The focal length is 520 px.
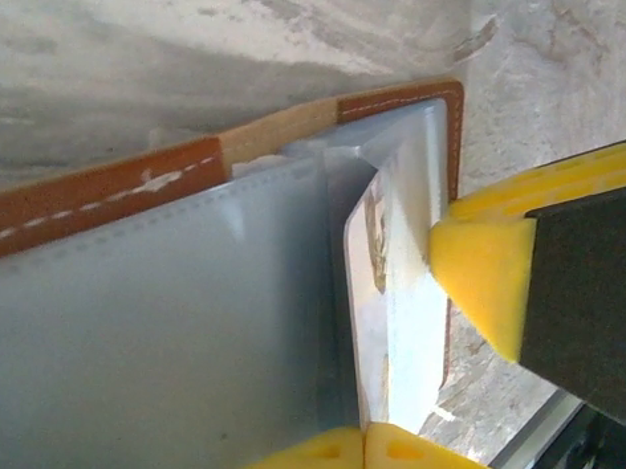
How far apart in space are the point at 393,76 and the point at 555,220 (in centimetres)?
5.4

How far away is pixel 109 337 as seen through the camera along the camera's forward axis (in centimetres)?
6.5

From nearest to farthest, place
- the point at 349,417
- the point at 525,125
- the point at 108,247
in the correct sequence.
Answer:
the point at 108,247 → the point at 349,417 → the point at 525,125

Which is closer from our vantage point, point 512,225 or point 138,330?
point 138,330

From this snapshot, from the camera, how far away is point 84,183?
2.94 inches

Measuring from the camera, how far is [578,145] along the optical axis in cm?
22.7

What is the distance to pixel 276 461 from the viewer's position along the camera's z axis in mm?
75

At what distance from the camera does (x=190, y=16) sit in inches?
3.60

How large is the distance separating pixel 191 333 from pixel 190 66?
48mm

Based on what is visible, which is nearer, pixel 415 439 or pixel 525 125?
pixel 415 439

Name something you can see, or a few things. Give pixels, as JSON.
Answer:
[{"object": "pale credit card", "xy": [387, 274]}]

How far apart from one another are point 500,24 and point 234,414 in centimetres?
14.1

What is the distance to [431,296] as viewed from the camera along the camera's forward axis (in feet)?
0.477

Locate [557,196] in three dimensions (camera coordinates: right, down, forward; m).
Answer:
(0.058, -0.009, 0.119)

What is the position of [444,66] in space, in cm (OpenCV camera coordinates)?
(3.7, -4.7, 14.4)

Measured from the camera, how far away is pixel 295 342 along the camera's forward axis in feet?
0.287

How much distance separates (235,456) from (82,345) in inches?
1.22

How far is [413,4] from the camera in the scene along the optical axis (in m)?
0.129
